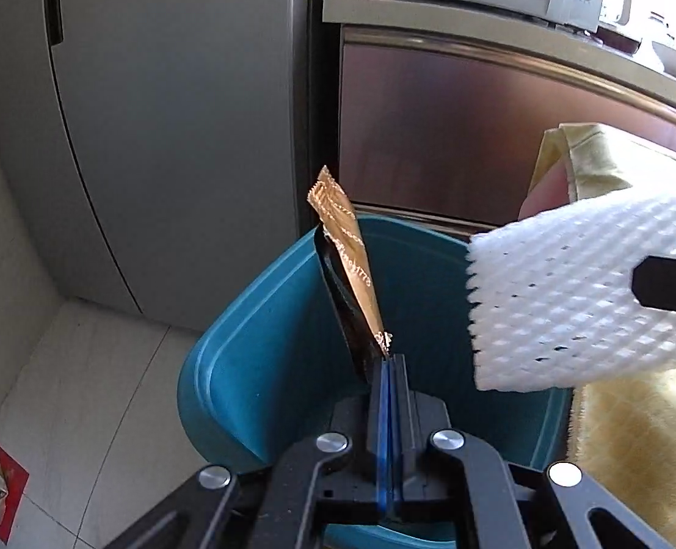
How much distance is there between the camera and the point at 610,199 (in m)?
0.12

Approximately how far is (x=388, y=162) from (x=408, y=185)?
0.06 meters

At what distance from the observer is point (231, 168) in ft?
1.93

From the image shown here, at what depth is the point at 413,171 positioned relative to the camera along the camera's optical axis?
0.62 meters

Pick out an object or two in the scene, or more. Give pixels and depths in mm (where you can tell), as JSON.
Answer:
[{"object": "white foam mesh fruit sleeve", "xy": [583, 304]}, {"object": "blue plastic bin", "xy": [259, 365], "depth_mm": 243}, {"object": "gold foil snack wrapper", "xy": [348, 267], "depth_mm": 127}, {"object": "pale tiled floor", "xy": [46, 365]}, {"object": "grey refrigerator", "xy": [168, 60], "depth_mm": 469}]

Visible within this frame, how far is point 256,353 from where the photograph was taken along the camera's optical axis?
0.24m

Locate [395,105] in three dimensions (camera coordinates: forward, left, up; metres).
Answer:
(0.548, -0.085, 0.267)

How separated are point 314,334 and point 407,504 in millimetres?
231

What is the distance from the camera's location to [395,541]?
0.12 metres

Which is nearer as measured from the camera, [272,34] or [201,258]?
[272,34]

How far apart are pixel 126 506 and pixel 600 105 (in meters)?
1.25

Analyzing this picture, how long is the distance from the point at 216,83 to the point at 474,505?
57.7cm

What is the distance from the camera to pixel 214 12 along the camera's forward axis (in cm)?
40.9

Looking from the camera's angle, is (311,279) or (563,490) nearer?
(563,490)

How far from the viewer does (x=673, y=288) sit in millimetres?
87

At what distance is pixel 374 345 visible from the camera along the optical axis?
0.12 m

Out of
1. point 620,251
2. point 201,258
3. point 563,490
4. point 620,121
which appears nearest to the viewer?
point 563,490

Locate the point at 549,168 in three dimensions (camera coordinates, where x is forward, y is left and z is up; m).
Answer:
(0.397, -0.257, 0.132)
